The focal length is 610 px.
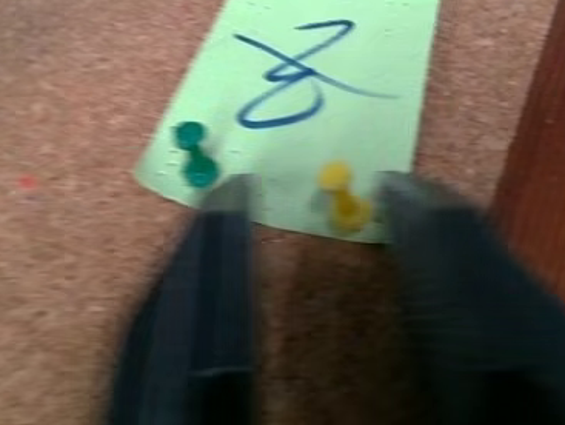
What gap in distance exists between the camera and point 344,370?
102 millimetres

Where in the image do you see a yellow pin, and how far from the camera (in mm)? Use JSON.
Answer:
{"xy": [345, 196], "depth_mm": 120}

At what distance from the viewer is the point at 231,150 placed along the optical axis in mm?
134

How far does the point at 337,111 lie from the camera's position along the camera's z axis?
0.137m

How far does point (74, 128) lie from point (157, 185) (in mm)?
31

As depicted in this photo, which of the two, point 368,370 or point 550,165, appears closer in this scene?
point 368,370

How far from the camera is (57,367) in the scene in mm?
109

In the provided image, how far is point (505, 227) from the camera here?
4.49 inches

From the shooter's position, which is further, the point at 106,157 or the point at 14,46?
the point at 14,46

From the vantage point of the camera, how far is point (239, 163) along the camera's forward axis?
132mm

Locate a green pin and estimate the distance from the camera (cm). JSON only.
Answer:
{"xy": [194, 153], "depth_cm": 12.9}

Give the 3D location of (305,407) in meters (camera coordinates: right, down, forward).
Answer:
(0.004, 0.031, 0.099)

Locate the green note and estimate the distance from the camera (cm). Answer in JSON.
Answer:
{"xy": [300, 96], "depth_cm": 14.2}

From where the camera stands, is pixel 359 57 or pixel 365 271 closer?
pixel 365 271

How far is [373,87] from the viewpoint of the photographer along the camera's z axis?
0.140 meters

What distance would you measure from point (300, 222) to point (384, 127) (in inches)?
1.18

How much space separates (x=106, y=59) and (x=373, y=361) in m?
0.107

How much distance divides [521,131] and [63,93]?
110 mm

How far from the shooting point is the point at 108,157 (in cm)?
13.8

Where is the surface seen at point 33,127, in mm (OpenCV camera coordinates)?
(-62, -21, 147)
